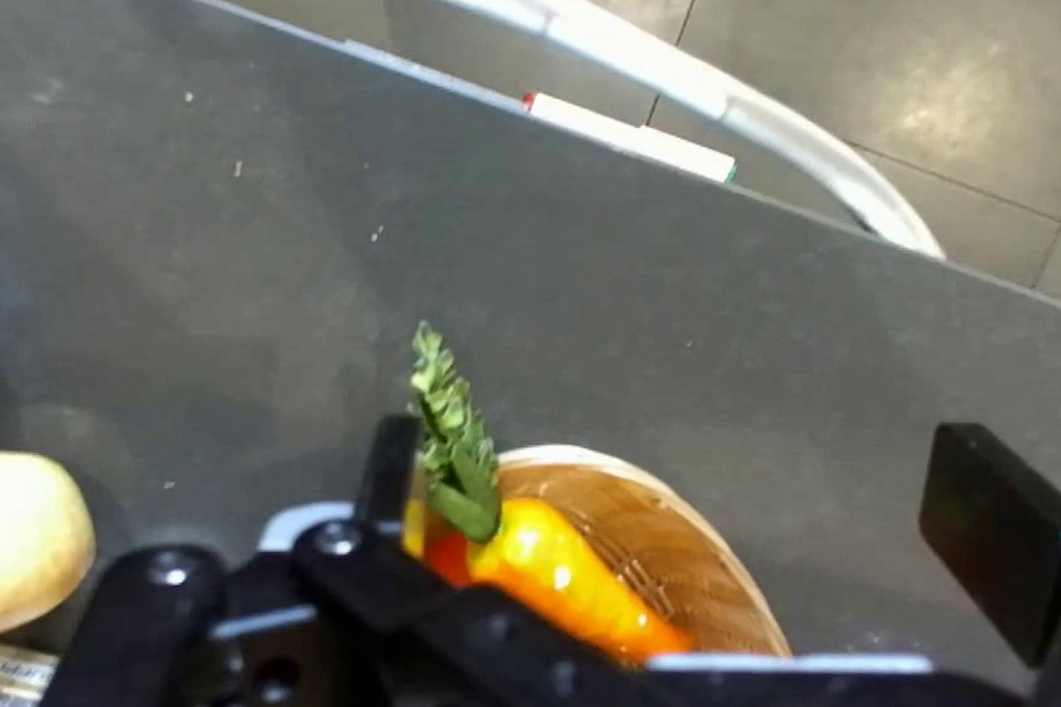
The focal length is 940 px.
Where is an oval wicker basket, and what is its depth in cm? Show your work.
Position in the image: (651, 533)
Edges: (530, 447), (789, 652)
Apparent size = √((789 - 530)² + (652 - 447)²) = 330 px
Physical size ≈ 13.6 cm
Depth = focal length · physical size / apparent size = 940 · 13.6 / 330 = 38.7 cm
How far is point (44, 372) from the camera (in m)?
0.380
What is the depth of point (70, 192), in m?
0.364
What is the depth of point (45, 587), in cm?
34.8
